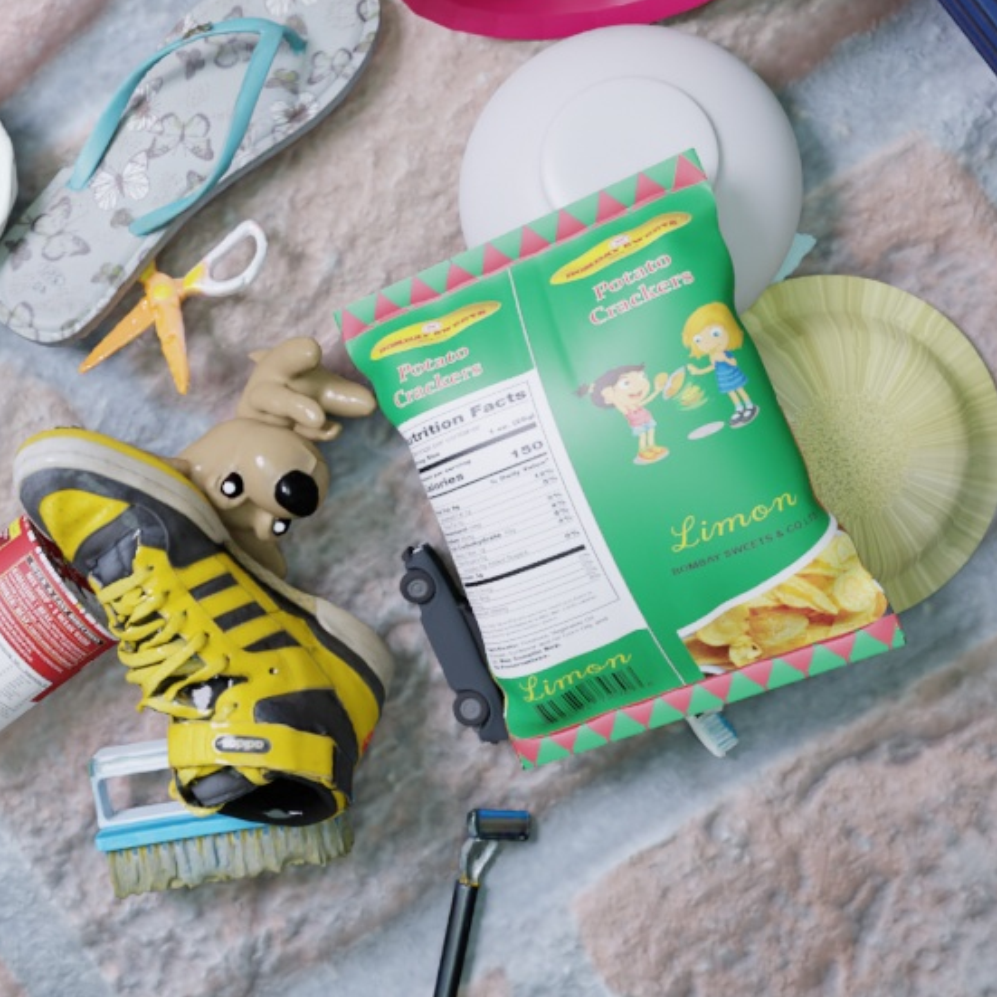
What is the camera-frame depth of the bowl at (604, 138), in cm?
85.0
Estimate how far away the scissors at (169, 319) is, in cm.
89.2
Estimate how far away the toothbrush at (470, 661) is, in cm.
87.9
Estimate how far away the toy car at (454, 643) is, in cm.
87.5
